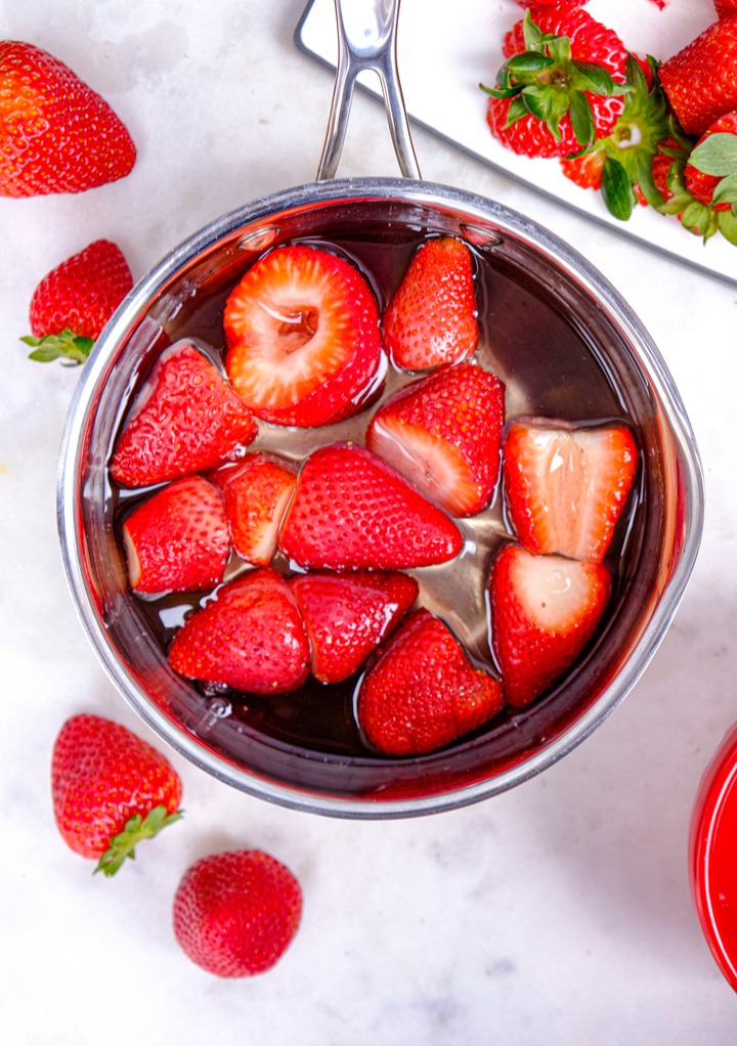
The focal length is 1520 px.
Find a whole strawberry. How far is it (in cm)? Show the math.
Location: (110, 790)
Edge pixels: (85, 714), (131, 857)
Size in the image = sqrt((131 - 85)**2 + (857 - 714)**2) = 150 px
Real size ~ 4.2 cm
Distance from the camera = focal length * real size / size in the image = 1520 * 4.2 / 150 = 42.6 cm
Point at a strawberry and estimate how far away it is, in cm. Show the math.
Location: (362, 517)
Edge pixels: (292, 500), (461, 543)
Size in the image = sqrt((461 - 292)**2 + (543 - 500)**2) = 174 px
Real size ~ 4.3 cm
Distance from the camera = focal length * real size / size in the image = 1520 * 4.3 / 174 = 37.6 cm
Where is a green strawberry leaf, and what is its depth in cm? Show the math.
Location: (134, 838)
Edge pixels: (95, 871), (181, 811)
Size in the image = sqrt((181 - 95)**2 + (871 - 811)**2) = 105 px
Real size ~ 2.9 cm
Distance from the camera = focal length * real size / size in the image = 1520 * 2.9 / 105 = 42.0 cm
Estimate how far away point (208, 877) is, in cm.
42.8
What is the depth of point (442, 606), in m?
0.38
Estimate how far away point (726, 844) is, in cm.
39.7
